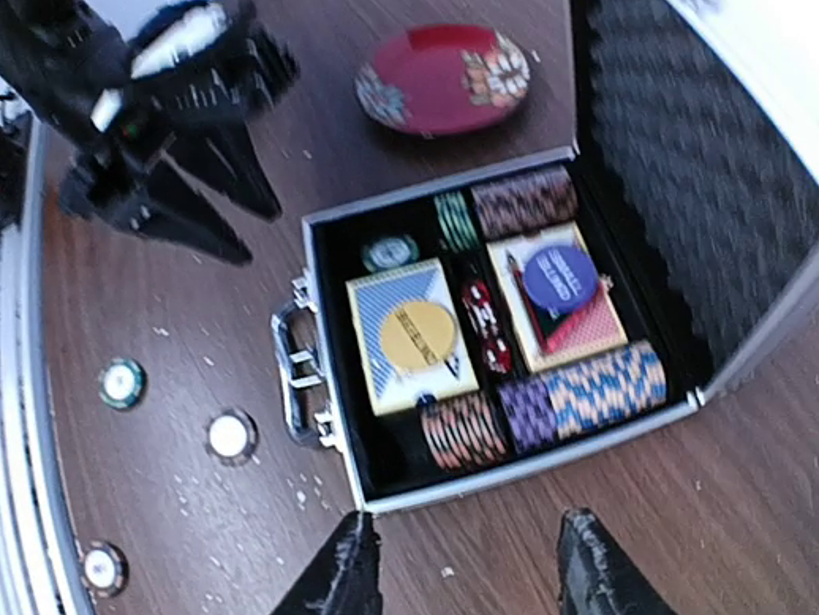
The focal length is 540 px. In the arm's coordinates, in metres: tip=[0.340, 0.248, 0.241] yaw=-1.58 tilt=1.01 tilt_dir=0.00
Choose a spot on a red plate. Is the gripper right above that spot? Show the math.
Red plate: at (440, 78)
Spot straight below the gripper: (479, 557)
Error right in the image ≈ -0.025 m
Error up in the image ≈ 0.393 m
Image right, in the arm's axes = (cos(yaw), sin(yaw)) = (cos(-1.58), sin(-1.58)) = (-0.009, -1.000)
Image up, in the arm's axes = (-sin(yaw), cos(yaw)) = (1.000, -0.009)
Move = error right × image right + error up × image up = -0.025 × (-0.009, -1.000) + 0.393 × (1.000, -0.009) = (0.393, 0.021) m
Goal = tip + move = (0.340, 0.248) + (0.393, 0.021) = (0.733, 0.269) m
Length of the move = √(0.393² + 0.021²) = 0.394 m
Lined up (within 0.02 m)? 0.394 ≥ 0.02, so no
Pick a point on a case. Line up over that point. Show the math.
Case: at (728, 215)
Spot straight below the gripper: (479, 557)
Error right in the image ≈ 0.112 m
Error up in the image ≈ 0.122 m
Image right, in the arm's axes = (cos(yaw), sin(yaw)) = (cos(-1.58), sin(-1.58)) = (-0.009, -1.000)
Image up, in the arm's axes = (-sin(yaw), cos(yaw)) = (1.000, -0.009)
Move = error right × image right + error up × image up = 0.112 × (-0.009, -1.000) + 0.122 × (1.000, -0.009) = (0.121, -0.113) m
Goal = tip + move = (0.340, 0.248) + (0.121, -0.113) = (0.461, 0.135) m
Length of the move = √(0.121² + (-0.113)²) = 0.166 m
Lined up before moving (within 0.02 m)? 0.166 ≥ 0.02, so no
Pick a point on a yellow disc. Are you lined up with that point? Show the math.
Yellow disc: at (418, 329)
Spot straight below the gripper: (479, 557)
Error right in the image ≈ -0.034 m
Error up in the image ≈ 0.136 m
Image right, in the arm's axes = (cos(yaw), sin(yaw)) = (cos(-1.58), sin(-1.58)) = (-0.009, -1.000)
Image up, in the arm's axes = (-sin(yaw), cos(yaw)) = (1.000, -0.009)
Move = error right × image right + error up × image up = -0.034 × (-0.009, -1.000) + 0.136 × (1.000, -0.009) = (0.136, 0.033) m
Goal = tip + move = (0.340, 0.248) + (0.136, 0.033) = (0.476, 0.281) m
Length of the move = √(0.136² + 0.033²) = 0.140 m
Lined up (within 0.02 m)? 0.140 ≥ 0.02, so no
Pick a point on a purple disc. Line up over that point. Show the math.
Purple disc: at (563, 279)
Spot straight below the gripper: (479, 557)
Error right in the image ≈ 0.057 m
Error up in the image ≈ 0.161 m
Image right, in the arm's axes = (cos(yaw), sin(yaw)) = (cos(-1.58), sin(-1.58)) = (-0.009, -1.000)
Image up, in the arm's axes = (-sin(yaw), cos(yaw)) = (1.000, -0.009)
Move = error right × image right + error up × image up = 0.057 × (-0.009, -1.000) + 0.161 × (1.000, -0.009) = (0.160, -0.058) m
Goal = tip + move = (0.340, 0.248) + (0.160, -0.058) = (0.500, 0.190) m
Length of the move = √(0.160² + (-0.058)²) = 0.170 m
Lined up before moving (within 0.02 m)? 0.170 ≥ 0.02, so no
